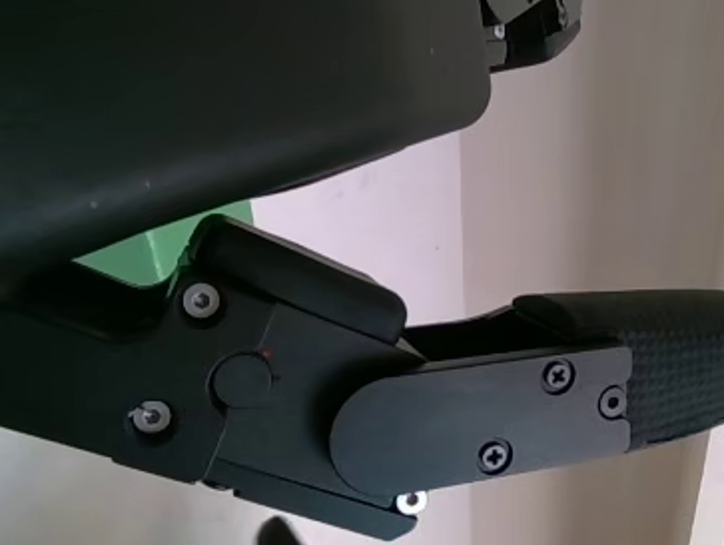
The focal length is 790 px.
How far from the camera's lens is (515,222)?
0.637 metres

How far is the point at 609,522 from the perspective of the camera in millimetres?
739

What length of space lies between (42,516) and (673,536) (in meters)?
0.639

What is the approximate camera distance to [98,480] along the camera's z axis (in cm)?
23.6

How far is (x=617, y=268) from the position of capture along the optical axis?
2.074ft

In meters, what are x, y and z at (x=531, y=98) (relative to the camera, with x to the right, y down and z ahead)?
(0.129, -0.131, 0.587)

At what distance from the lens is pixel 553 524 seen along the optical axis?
75.6 centimetres

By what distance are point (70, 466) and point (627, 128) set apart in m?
0.480

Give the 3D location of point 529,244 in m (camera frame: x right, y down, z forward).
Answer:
(0.140, -0.023, 0.643)

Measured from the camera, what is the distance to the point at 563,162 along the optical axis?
0.603 metres

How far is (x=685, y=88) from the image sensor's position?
0.550 meters

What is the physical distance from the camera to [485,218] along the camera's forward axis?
64.3 cm

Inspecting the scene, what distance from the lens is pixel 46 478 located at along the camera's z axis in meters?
0.215

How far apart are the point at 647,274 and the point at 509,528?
11.99 inches

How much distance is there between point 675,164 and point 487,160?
0.471 ft

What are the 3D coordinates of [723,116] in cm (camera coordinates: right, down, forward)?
(26.3, -11.3, 55.1)
